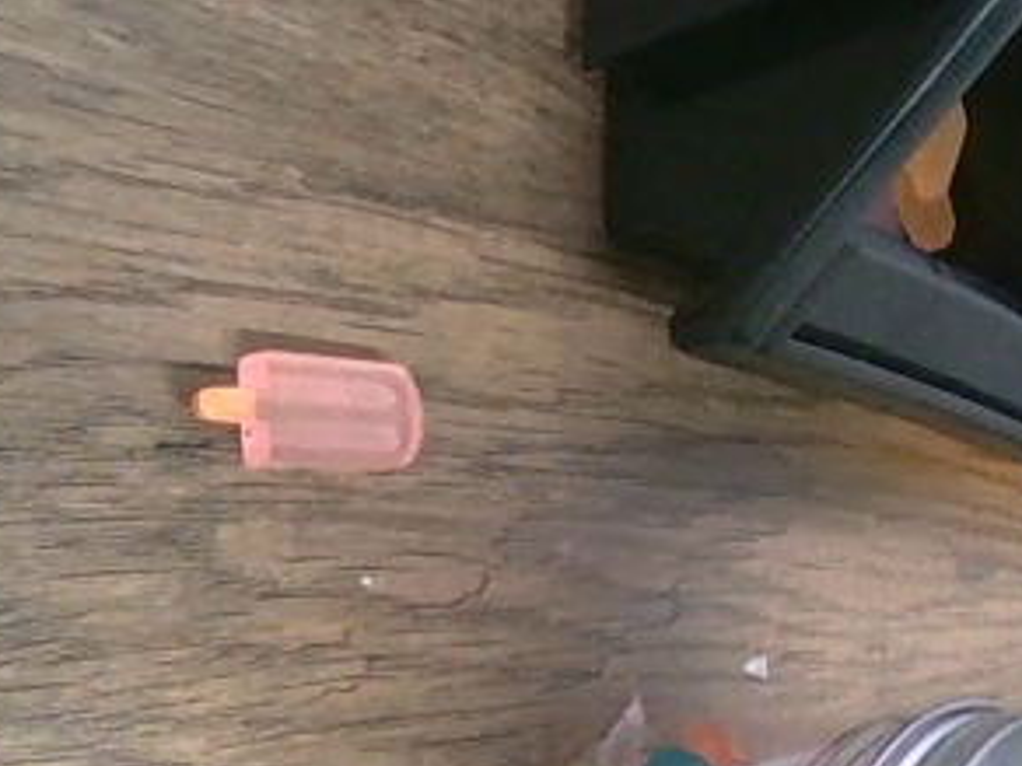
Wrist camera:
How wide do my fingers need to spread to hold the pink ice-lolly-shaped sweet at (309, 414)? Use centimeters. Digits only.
1.5
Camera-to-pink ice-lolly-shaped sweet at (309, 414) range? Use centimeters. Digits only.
17.9
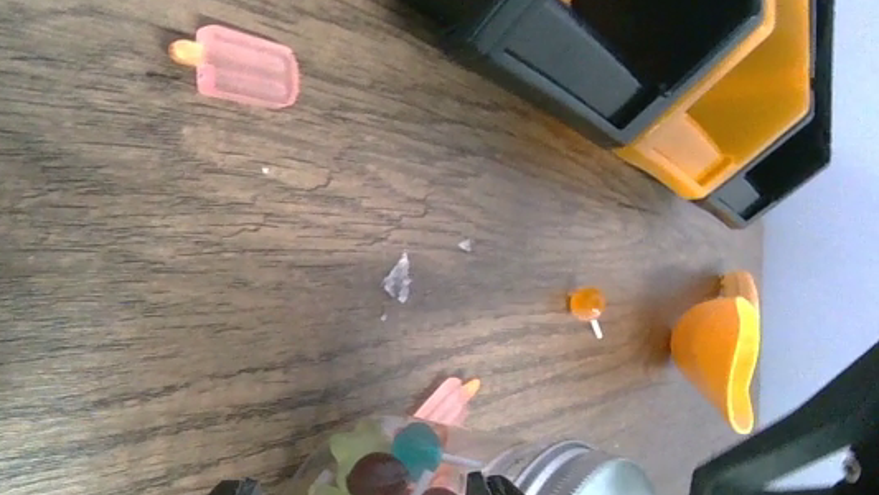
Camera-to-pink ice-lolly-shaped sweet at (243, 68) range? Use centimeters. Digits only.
14.6
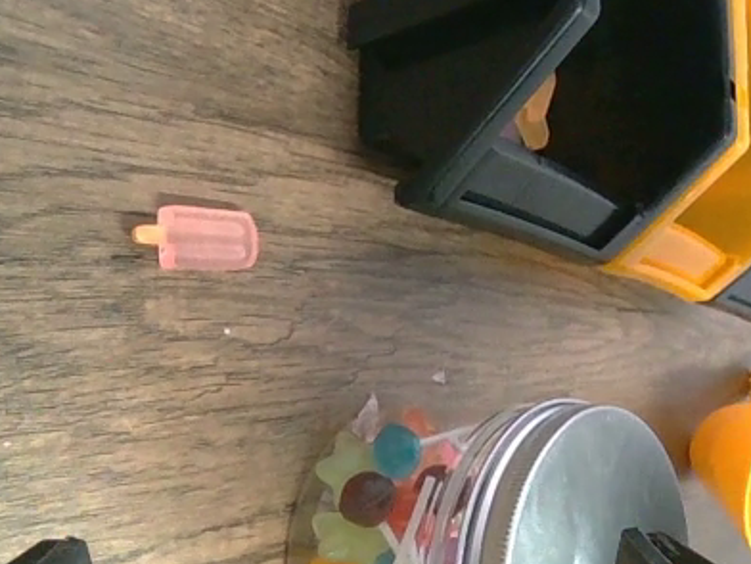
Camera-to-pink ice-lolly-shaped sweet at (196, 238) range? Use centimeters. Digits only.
17.9
